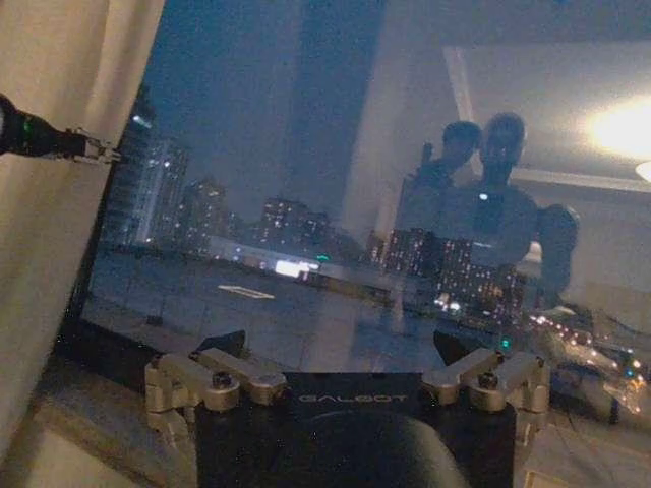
what depth is the surface at (422, 333) at -> Measured from the camera, the surface at (422, 333) is 66.4 cm away.
